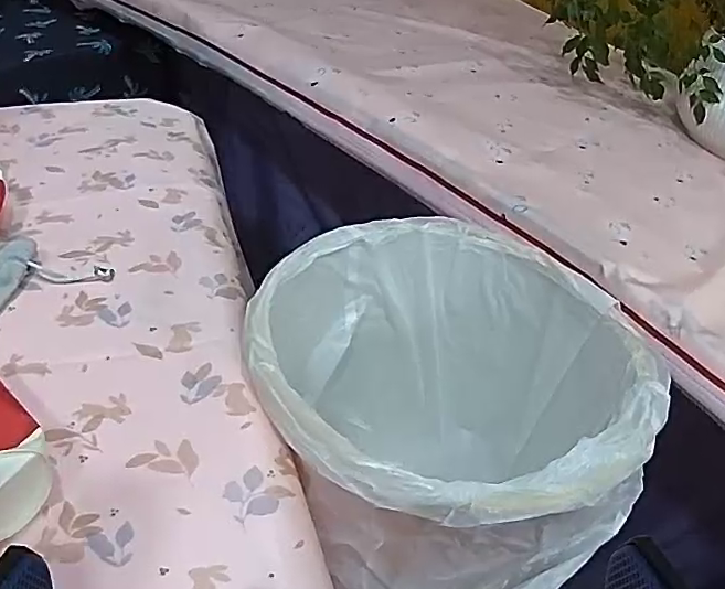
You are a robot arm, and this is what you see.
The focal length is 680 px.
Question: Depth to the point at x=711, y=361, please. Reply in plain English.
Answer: Along the camera's viewing axis, the point at x=711, y=361 is 15.9 inches out.

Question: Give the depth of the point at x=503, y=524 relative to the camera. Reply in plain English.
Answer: Looking through the camera, the point at x=503, y=524 is about 12.4 inches away.

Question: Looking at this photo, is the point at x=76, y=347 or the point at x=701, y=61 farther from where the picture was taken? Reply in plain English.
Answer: Between the point at x=76, y=347 and the point at x=701, y=61, the object deeper in the scene is the point at x=701, y=61.

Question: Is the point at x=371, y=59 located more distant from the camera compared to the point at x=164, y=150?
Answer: Yep

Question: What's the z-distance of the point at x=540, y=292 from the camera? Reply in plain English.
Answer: The camera's distance to the point at x=540, y=292 comes out to 19.2 inches.

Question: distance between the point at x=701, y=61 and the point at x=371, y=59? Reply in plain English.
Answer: Measured in 3D, the distance from the point at x=701, y=61 to the point at x=371, y=59 is 15.0 inches.

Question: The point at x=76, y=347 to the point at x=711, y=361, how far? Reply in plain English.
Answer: The 3D distance between the point at x=76, y=347 and the point at x=711, y=361 comes to 15.4 inches.

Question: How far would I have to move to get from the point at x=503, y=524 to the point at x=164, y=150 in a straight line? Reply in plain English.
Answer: From the point at x=503, y=524 to the point at x=164, y=150 it is 16.2 inches.

